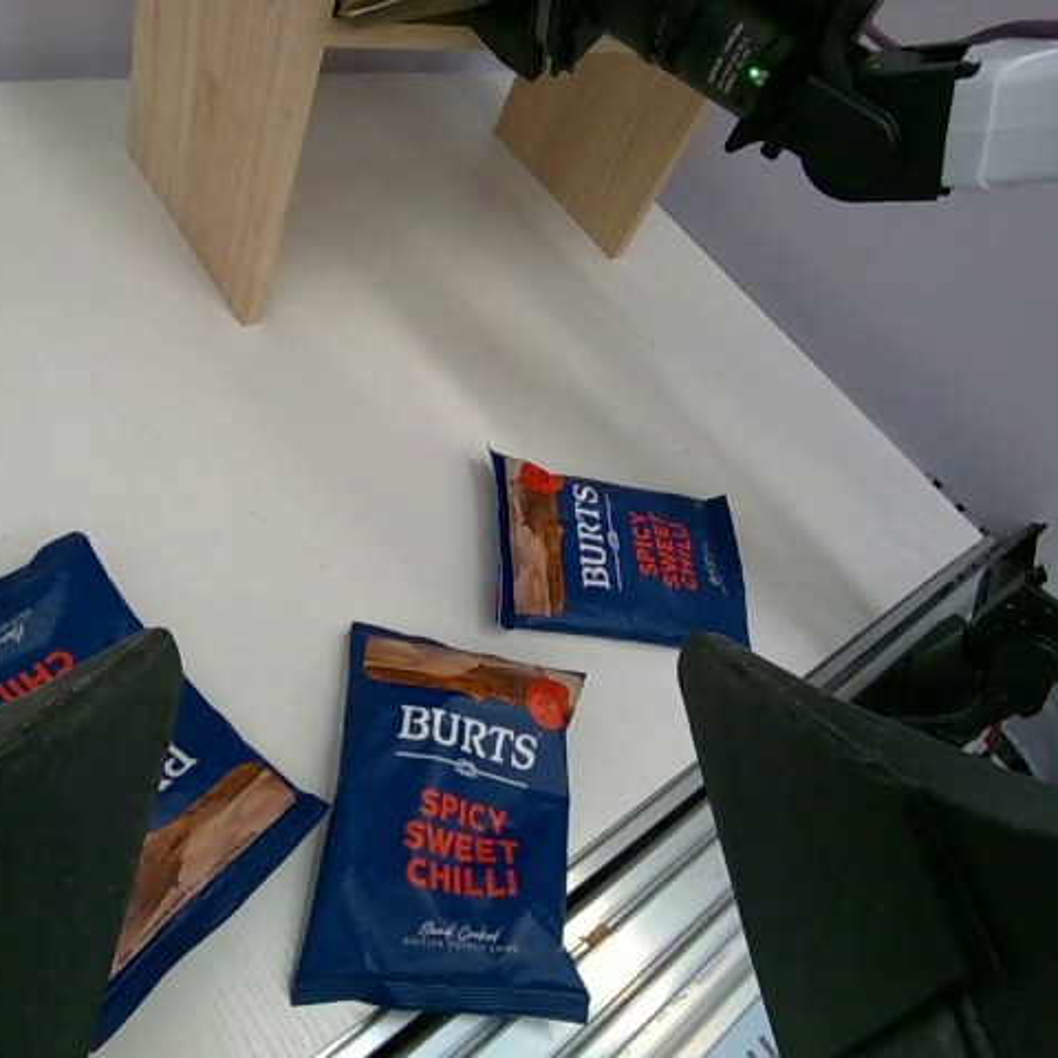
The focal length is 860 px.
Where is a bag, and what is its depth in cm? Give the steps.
Location: (439, 882)
Endpoints: (439, 1010), (461, 654)
Apparent size = sqrt((461 - 439)^2 + (1010 - 654)^2) = 357 px
Real size: about 17.4 cm
Distance from the camera = focal length * real size / apparent size = 860 * 17.4 / 357 = 41.9 cm
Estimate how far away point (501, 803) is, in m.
0.441
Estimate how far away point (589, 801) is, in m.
0.481
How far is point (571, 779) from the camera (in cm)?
48.5
